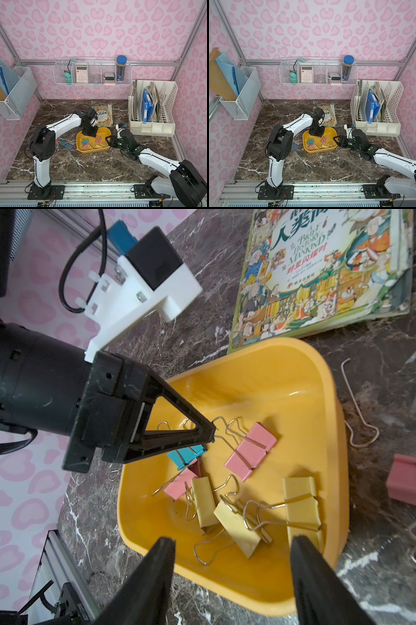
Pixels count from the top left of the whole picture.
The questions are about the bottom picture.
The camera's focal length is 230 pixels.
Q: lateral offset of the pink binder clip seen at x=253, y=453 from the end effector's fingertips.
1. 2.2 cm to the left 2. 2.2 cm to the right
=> 2
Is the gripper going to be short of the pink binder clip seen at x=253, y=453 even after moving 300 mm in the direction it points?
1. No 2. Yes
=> 1
